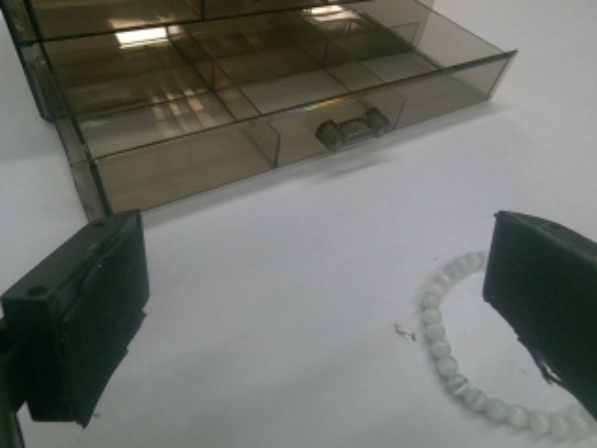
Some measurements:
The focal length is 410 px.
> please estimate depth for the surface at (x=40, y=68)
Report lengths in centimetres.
16.5 centimeters
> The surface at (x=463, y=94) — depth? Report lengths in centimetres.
22.3 centimeters
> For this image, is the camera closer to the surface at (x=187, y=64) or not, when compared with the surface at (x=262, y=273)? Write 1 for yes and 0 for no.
0
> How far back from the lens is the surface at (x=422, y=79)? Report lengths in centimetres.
19.2 centimeters
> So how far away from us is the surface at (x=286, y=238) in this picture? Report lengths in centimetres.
15.4 centimeters
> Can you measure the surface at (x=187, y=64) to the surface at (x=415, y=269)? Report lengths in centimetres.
15.9 centimeters
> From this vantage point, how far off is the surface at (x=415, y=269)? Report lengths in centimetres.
15.1 centimeters
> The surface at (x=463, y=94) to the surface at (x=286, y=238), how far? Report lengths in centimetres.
13.9 centimeters
